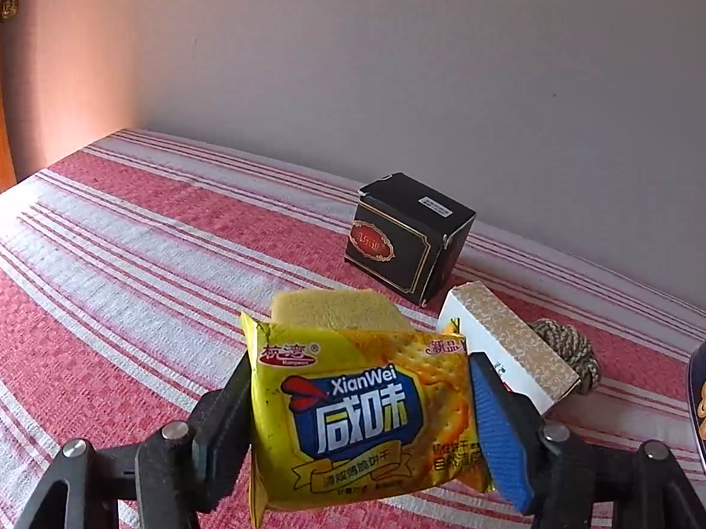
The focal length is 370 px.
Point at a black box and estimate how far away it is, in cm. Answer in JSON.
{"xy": [407, 235], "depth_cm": 20.8}
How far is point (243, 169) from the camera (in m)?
0.332
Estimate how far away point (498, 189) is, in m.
0.331
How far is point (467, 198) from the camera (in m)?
0.346
